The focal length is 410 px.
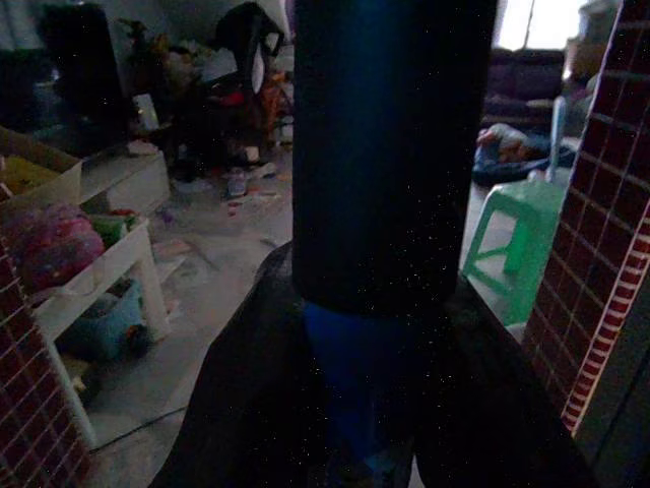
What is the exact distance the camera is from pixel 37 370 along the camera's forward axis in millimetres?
740

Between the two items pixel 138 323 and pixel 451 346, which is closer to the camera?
pixel 451 346

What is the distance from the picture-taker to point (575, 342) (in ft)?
1.569

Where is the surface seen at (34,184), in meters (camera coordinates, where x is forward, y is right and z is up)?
(0.999, -0.712, 0.137)

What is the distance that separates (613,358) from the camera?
1.431 feet

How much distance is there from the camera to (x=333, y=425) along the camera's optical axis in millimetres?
67

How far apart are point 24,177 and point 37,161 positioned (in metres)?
0.073

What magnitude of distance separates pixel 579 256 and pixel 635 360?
119 millimetres

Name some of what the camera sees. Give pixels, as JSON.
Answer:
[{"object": "blue handle", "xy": [381, 193]}]

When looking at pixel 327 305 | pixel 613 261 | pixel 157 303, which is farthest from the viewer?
pixel 157 303

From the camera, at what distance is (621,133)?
420 millimetres

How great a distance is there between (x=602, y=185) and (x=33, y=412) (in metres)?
0.939

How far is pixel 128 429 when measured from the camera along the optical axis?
98.8cm

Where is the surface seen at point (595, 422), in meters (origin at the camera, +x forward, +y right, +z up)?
(0.477, 0.310, -0.209)

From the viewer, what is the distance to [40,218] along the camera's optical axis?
0.859 meters

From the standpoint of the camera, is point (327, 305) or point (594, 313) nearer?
point (327, 305)

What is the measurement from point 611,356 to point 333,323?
0.494 metres

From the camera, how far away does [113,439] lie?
0.966m
